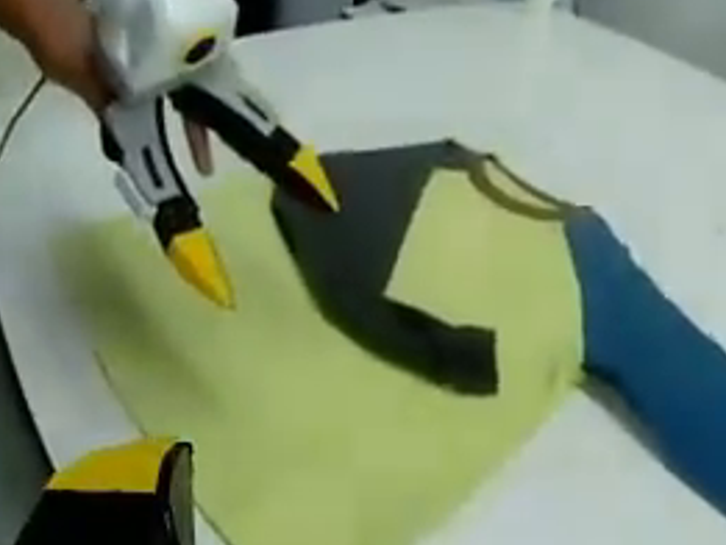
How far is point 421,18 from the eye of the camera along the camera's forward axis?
3.243ft

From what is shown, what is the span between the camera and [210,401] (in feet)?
1.18

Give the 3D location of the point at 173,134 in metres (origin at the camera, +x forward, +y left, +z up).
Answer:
(0.603, 0.210, 0.139)

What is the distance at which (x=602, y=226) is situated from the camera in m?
0.52

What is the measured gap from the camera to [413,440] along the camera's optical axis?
0.35 metres

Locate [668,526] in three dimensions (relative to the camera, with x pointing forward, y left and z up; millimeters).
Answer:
(297, -171, -161)

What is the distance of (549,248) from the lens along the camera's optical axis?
0.49m

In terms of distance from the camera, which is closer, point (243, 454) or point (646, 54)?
point (243, 454)

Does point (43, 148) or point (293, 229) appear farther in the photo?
point (43, 148)

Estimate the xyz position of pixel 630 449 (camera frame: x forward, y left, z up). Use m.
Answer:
(0.343, -0.165, -0.120)

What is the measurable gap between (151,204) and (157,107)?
58mm

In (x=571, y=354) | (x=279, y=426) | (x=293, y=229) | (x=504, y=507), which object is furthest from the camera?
(x=293, y=229)

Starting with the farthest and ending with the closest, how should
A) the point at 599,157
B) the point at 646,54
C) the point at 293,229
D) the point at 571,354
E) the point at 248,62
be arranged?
the point at 646,54
the point at 248,62
the point at 599,157
the point at 293,229
the point at 571,354

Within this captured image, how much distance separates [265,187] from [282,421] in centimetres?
24.9

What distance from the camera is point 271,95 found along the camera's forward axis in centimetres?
68.8

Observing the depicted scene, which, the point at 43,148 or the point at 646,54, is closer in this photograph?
the point at 43,148

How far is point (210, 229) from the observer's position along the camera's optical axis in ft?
1.59

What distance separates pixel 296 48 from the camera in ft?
2.67

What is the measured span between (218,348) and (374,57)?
568mm

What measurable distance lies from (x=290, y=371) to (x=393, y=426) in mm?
77

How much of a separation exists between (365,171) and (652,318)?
11.59 inches

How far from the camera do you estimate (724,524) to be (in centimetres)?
29.3

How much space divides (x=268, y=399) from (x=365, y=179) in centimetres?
25.6
